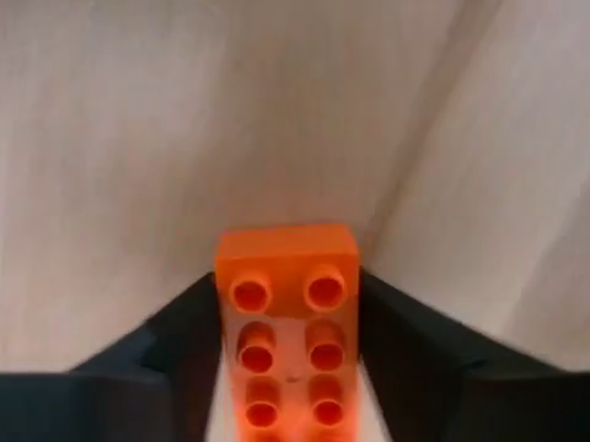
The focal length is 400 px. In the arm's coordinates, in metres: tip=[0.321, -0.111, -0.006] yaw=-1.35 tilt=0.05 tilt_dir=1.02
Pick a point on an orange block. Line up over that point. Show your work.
Orange block: pixel (285, 332)
Going straight down, the gripper lands at: (286, 294)
Offset right in the image ≈ -0.001 m
Offset up in the image ≈ 0.000 m
Image right, in the arm's axes = (cos(yaw), sin(yaw)) = (cos(-1.35), sin(-1.35)) = (0.219, -0.976)
Image up, in the arm's axes = (-sin(yaw), cos(yaw)) = (0.976, 0.219)
Move = offset right × image right + offset up × image up = -0.001 × (0.219, -0.976) + 0.000 × (0.976, 0.219) = (0.000, 0.001) m
Target = tip + move = (0.321, -0.111) + (0.000, 0.001) = (0.321, -0.110) m
Distance to move = √(0.000² + 0.001²) = 0.001 m
Lined up before moving (within 0.02 m)? 0.001 < 0.02, so yes
